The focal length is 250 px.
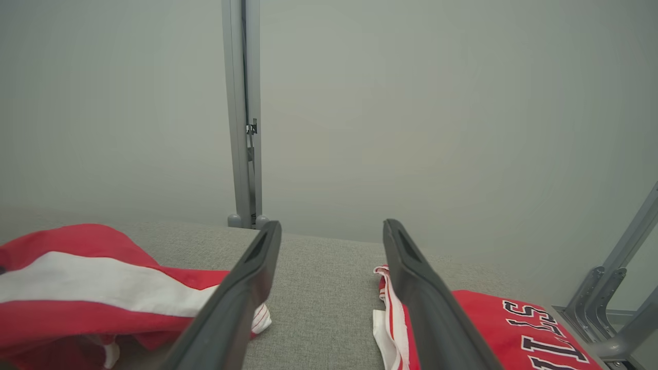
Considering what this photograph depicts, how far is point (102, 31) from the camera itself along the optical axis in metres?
0.530

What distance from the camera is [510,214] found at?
0.641m

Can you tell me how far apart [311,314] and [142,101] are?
0.645m

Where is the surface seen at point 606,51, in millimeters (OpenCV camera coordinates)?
(564, -314, 477)

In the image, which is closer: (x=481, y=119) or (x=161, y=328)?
(x=161, y=328)

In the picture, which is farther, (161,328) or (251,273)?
(161,328)

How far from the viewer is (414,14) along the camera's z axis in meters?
0.488

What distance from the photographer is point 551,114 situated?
21.12 inches

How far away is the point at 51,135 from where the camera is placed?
2.107 feet

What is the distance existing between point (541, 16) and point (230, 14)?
616mm

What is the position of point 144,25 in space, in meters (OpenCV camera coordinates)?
(-0.391, -0.383, 0.522)

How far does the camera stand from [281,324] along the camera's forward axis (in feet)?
0.793

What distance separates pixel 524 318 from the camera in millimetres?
257

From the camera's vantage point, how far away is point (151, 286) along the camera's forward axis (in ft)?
0.602

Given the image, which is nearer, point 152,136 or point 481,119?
point 481,119

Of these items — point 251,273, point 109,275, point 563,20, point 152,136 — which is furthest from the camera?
point 152,136

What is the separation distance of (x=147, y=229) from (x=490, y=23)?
71.9cm

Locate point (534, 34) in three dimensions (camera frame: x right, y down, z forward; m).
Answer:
(0.407, -0.339, 0.481)

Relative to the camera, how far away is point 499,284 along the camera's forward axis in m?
0.352

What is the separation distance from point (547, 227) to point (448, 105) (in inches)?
16.87

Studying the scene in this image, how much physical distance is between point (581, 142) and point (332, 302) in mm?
681

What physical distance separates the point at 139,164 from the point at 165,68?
0.261 meters

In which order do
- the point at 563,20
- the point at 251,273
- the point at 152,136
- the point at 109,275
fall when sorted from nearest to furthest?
the point at 251,273, the point at 109,275, the point at 563,20, the point at 152,136
